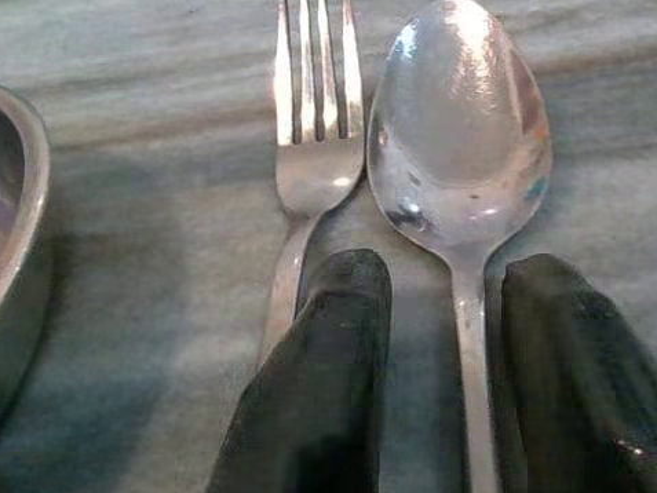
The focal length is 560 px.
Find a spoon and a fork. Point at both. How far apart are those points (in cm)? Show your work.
Spoon: pixel (457, 132), depth ≈ 12.3 cm
Fork: pixel (317, 170), depth ≈ 12.5 cm
Difference across the image ≈ 3.2 cm
Depth difference = 12.5 - 12.3 = 0.2 cm
Straight-line distance = √(difference across the image² + depth difference²) = √(3.2² + 0.2²) = 3.2 cm
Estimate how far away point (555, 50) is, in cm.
13.9
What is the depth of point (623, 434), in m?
0.063
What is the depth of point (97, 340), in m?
0.108
